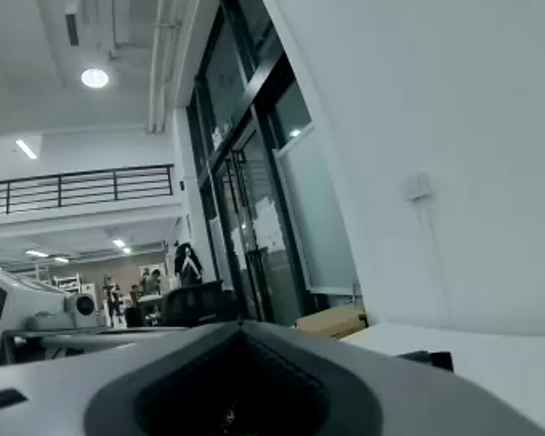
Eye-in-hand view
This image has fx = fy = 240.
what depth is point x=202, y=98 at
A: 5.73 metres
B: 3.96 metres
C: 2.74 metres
B
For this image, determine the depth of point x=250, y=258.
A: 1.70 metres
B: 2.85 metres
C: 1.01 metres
B
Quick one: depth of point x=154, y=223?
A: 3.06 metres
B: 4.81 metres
B
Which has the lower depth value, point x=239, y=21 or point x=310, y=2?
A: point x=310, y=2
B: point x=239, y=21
A
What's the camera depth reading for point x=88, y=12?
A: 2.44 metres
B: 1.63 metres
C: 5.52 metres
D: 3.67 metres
A
